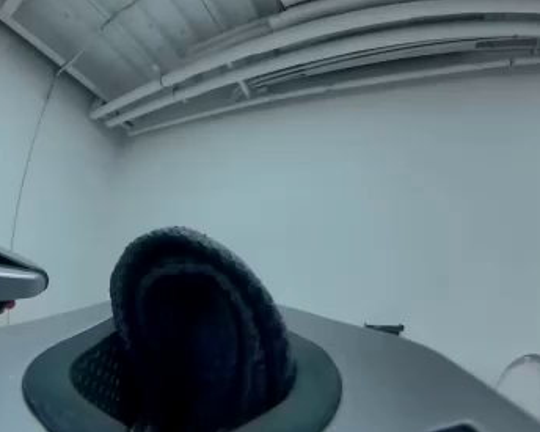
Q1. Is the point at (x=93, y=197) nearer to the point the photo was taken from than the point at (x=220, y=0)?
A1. no

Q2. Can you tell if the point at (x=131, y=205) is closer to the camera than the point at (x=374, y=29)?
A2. no

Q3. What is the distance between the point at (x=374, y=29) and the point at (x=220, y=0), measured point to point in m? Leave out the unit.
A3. 0.98

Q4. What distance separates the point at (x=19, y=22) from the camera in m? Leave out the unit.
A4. 0.71

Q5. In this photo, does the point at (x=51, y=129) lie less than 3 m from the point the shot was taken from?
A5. yes

